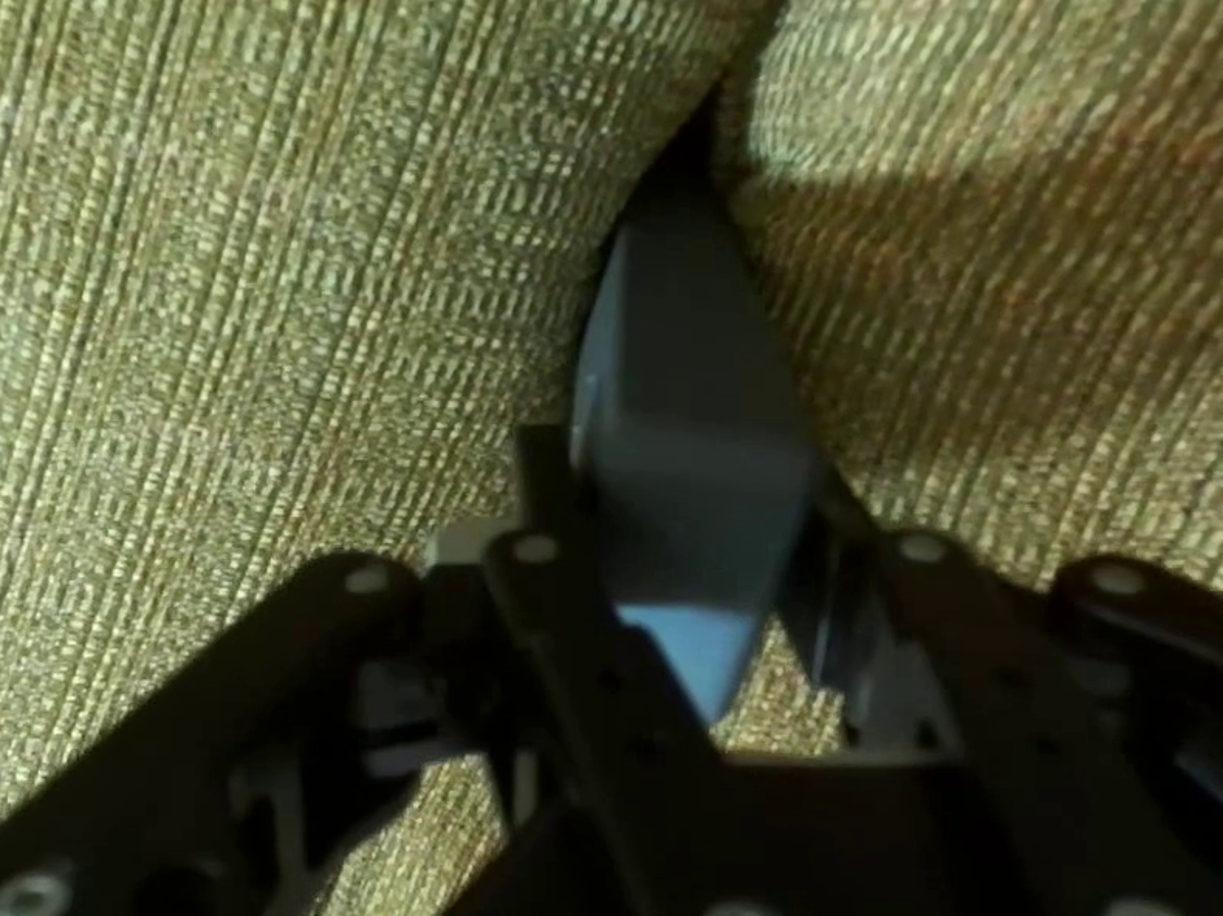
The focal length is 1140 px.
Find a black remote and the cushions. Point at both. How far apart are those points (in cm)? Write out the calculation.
Black remote: pixel (698, 358), depth ≈ 16.0 cm
Cushions: pixel (116, 228), depth ≈ 19.6 cm
Difference across the image ≈ 9.5 cm
Depth difference = 19.6 - 16.0 = 3.6 cm
Total distance = √(difference across the image² + depth difference²) = √(9.5² + 3.6²) = 10.2 cm
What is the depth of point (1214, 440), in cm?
17.7
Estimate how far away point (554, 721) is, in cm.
9.2
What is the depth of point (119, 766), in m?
0.09
